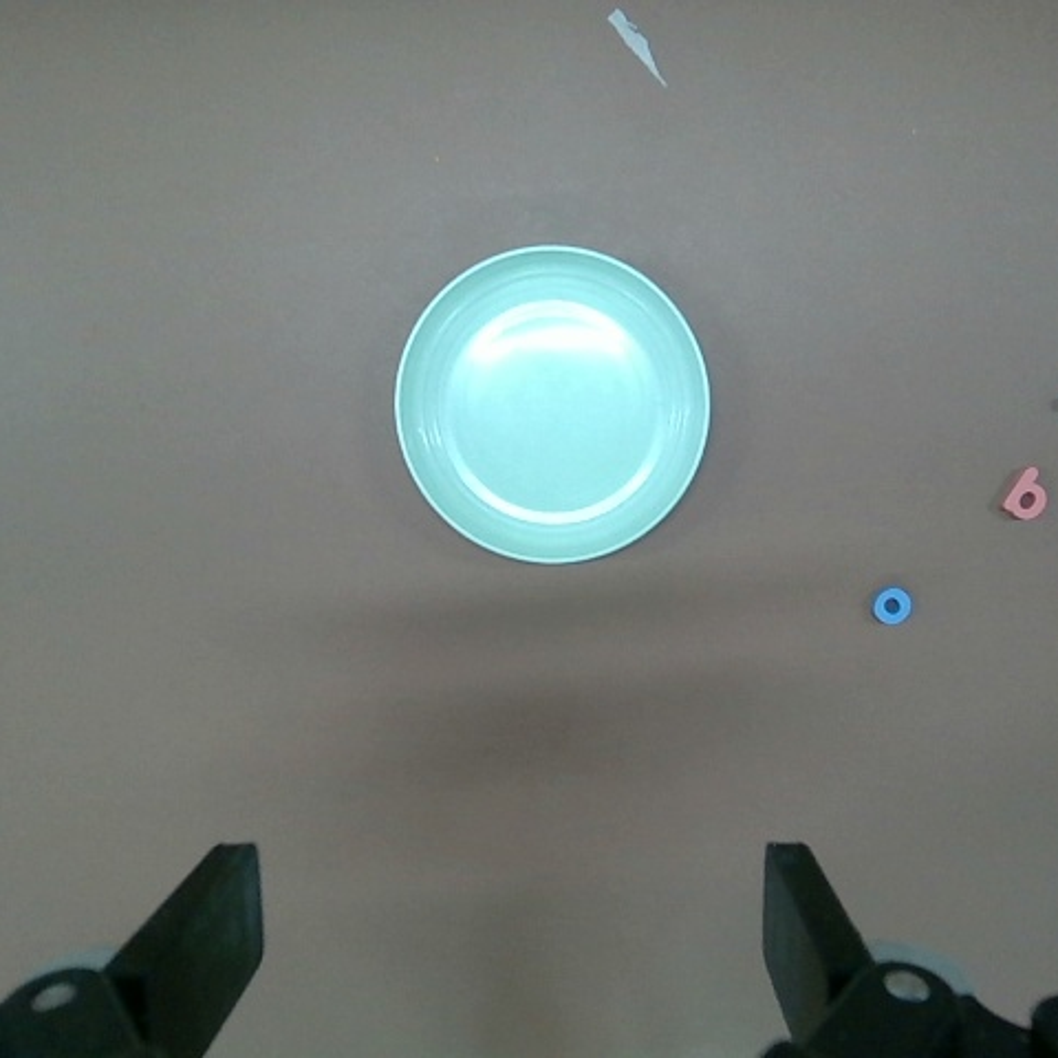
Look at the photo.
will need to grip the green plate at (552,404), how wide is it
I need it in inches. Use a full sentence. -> Side to side, the width of the green plate at (552,404) is about 7.7 inches.
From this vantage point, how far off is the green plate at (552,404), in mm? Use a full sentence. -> The estimated depth of the green plate at (552,404) from the camera is 550 millimetres.
